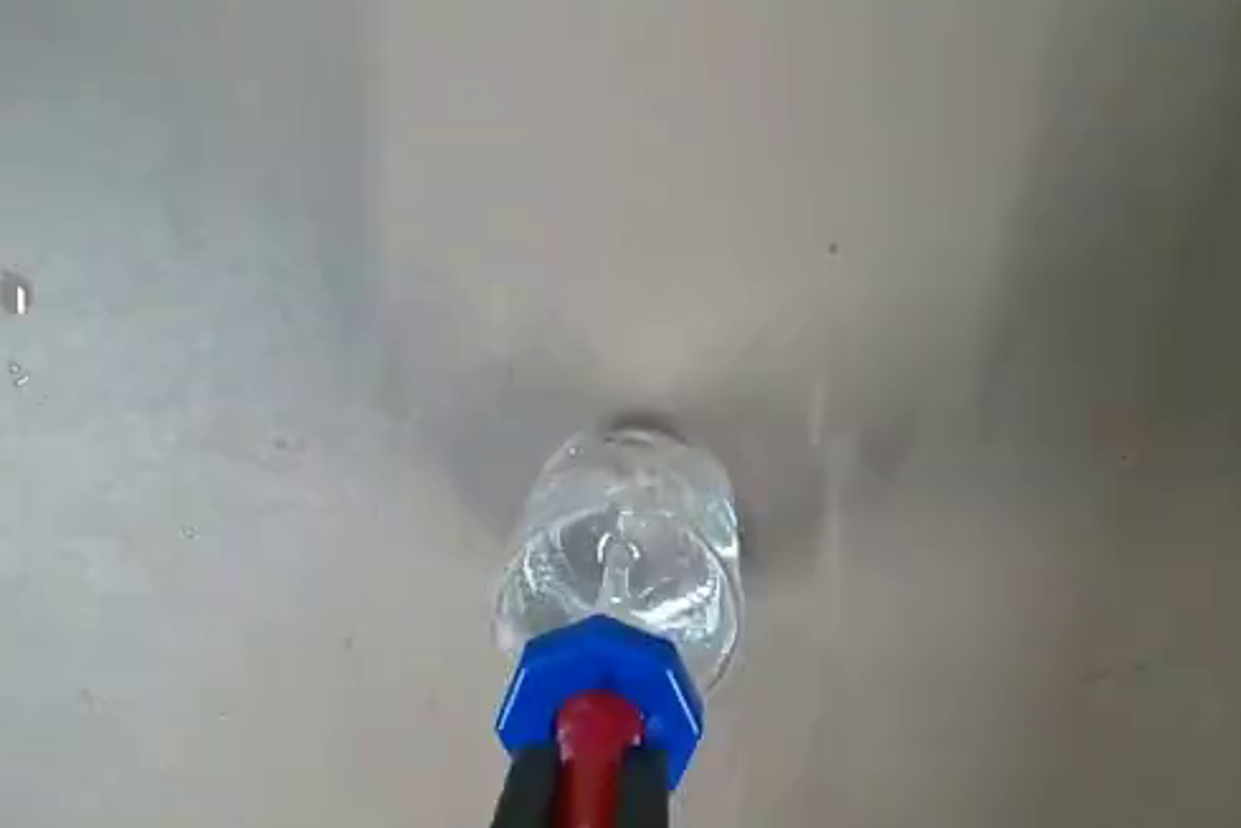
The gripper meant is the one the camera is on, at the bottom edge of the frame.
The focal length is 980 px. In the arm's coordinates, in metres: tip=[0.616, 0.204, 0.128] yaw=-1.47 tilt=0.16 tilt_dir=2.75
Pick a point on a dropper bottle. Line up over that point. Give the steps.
Dropper bottle: pixel (614, 576)
Spot straight below the gripper: (652, 536)
Offset right in the image ≈ -0.002 m
Offset up in the image ≈ 0.018 m, after correcting for the viewing angle (in raw pixels, the point is below the landing spot)
Image right, in the arm's axes = (cos(yaw), sin(yaw)) = (cos(-1.47), sin(-1.47)) = (0.101, -0.995)
Image up, in the arm's axes = (-sin(yaw), cos(yaw)) = (0.995, 0.101)
Move = offset right × image right + offset up × image up = -0.002 × (0.101, -0.995) + 0.018 × (0.995, 0.101) = (0.018, 0.004) m
Goal = tip + move = (0.616, 0.204) + (0.018, 0.004) = (0.634, 0.208) m
Length of the move = √(0.018² + 0.004²) = 0.018 m
Lined up before the move (within 0.02 m)? 0.018 < 0.02, so yes
